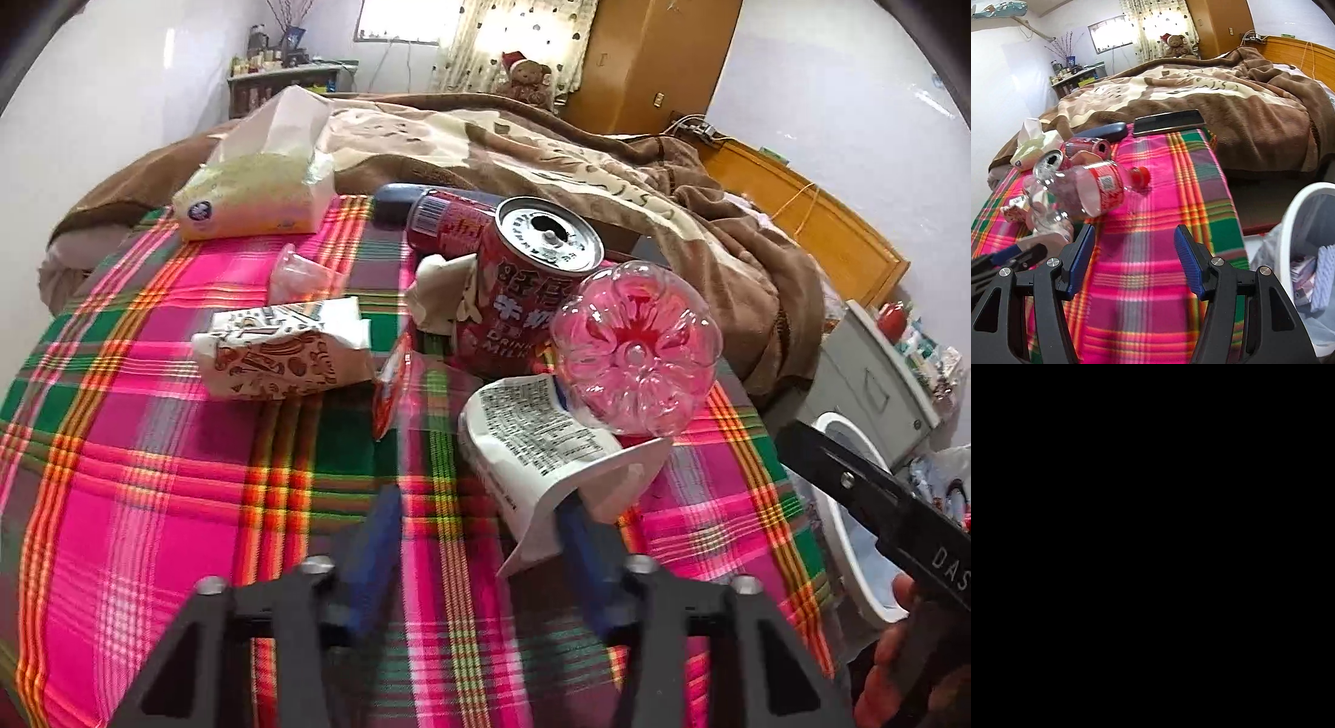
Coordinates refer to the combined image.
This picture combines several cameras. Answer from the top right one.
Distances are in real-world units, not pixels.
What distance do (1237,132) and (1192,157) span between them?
324 mm

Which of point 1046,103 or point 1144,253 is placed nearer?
point 1144,253

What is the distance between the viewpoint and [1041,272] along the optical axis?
0.060 meters

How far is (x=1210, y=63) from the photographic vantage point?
3.638 feet

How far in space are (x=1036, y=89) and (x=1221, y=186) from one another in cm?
226.3

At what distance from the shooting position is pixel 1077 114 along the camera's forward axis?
757mm

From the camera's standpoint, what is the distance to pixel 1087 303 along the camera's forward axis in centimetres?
13.3

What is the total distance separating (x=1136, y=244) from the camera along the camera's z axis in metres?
0.179

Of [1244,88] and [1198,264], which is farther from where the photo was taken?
[1244,88]

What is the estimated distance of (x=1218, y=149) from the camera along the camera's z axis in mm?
499

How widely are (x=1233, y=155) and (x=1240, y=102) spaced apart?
204 mm

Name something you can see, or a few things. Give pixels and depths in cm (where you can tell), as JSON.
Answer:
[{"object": "red cap", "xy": [1141, 174], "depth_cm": 22.5}, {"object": "brown blanket", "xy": [1220, 92], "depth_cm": 54.1}, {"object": "phone", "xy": [1168, 121], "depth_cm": 35.5}, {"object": "white bin", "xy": [1305, 224]}, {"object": "dark case", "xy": [1106, 130], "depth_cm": 35.2}]

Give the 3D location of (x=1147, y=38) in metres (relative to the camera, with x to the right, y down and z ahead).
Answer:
(-0.004, -1.947, 1.751)

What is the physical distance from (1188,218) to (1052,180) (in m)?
0.151

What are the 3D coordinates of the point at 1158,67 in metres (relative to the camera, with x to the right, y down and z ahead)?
(0.075, -0.920, 1.186)

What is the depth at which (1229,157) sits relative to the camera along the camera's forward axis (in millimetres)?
508

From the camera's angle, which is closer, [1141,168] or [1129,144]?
[1141,168]

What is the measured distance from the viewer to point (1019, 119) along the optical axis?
1.300 metres
